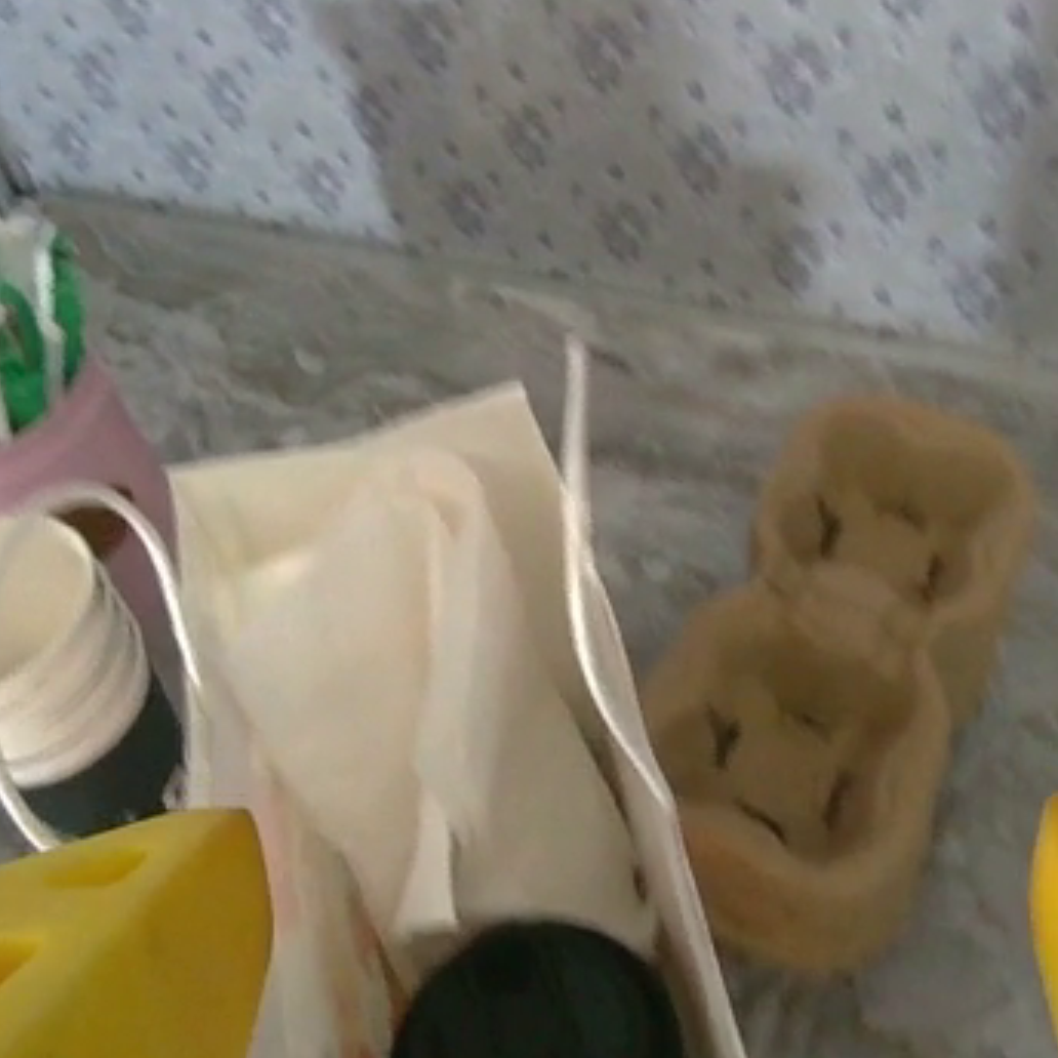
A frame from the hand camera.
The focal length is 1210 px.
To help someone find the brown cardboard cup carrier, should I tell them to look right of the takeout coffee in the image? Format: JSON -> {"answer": "yes"}
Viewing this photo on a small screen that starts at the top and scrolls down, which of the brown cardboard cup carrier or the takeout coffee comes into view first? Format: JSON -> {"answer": "the brown cardboard cup carrier"}
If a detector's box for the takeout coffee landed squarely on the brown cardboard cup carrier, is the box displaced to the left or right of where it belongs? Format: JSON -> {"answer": "right"}
